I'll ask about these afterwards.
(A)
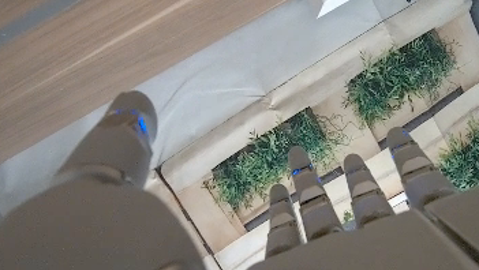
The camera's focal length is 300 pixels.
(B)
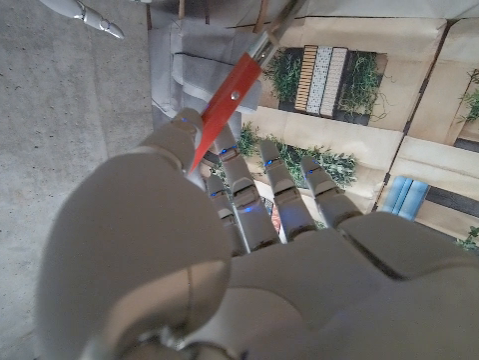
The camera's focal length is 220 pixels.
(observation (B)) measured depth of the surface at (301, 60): 51 cm.
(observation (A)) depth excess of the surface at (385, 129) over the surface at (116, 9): 21 cm.
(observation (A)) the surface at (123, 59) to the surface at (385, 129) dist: 42 cm.
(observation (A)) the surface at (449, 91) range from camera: 53 cm.
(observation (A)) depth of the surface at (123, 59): 41 cm.
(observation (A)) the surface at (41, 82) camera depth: 36 cm.
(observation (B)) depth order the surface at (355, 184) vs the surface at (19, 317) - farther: The surface at (19, 317).
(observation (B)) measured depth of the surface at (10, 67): 62 cm.
